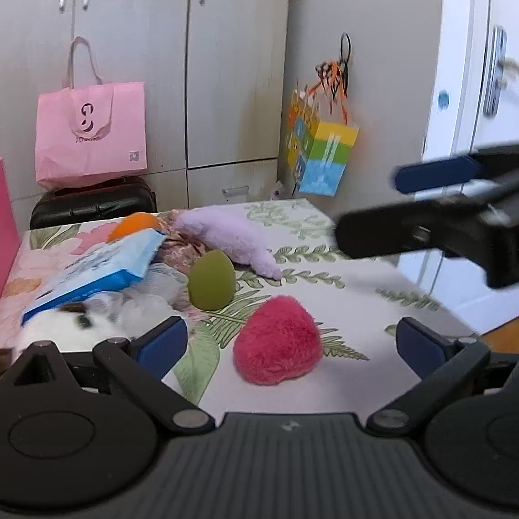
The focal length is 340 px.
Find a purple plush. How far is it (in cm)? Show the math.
Location: (224, 229)
Opposite edges: (188, 210), (273, 258)
Size in the image = √((273 − 188)² + (258 − 210)²) = 98 px
Physical size ≈ 9.1 cm
Depth = focal length × physical size ÷ size in the image = 340 × 9.1 ÷ 98 = 31.6 cm
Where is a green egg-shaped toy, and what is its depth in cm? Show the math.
Location: (212, 277)
Opposite edges: (211, 251), (211, 310)
Size in the image = 310 − 251 = 59 px
Physical size ≈ 4.9 cm
Depth = focal length × physical size ÷ size in the image = 340 × 4.9 ÷ 59 = 28.2 cm
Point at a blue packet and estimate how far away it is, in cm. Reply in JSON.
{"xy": [118, 264], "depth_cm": 20.7}
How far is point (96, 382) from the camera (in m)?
0.073
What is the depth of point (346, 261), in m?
0.359
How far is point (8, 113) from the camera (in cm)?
67.0
